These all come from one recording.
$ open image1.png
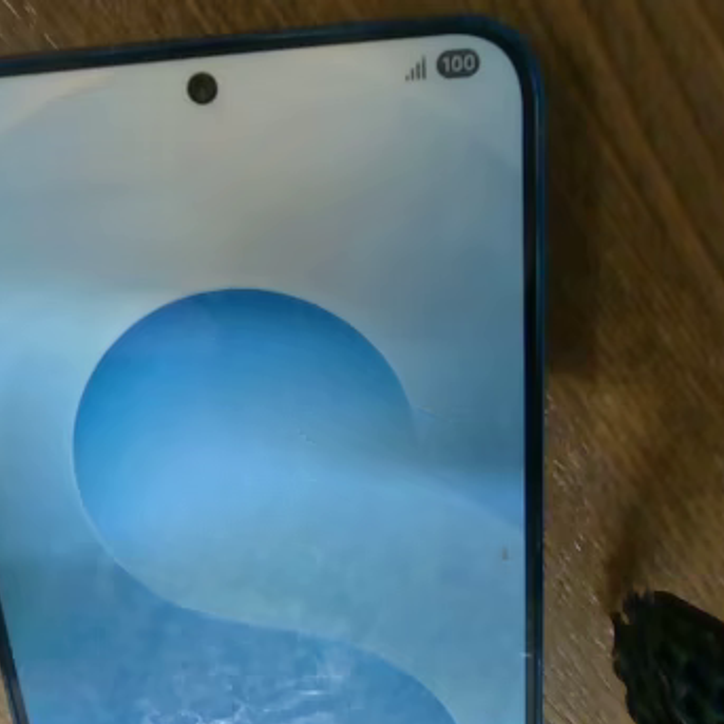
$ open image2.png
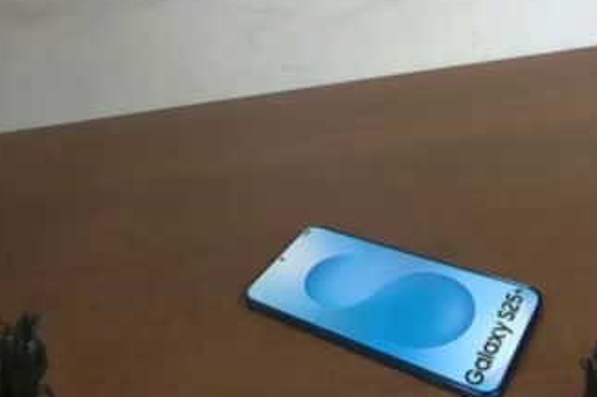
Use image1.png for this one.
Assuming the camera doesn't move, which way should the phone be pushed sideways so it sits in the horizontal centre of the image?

right

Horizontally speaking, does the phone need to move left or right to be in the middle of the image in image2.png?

left

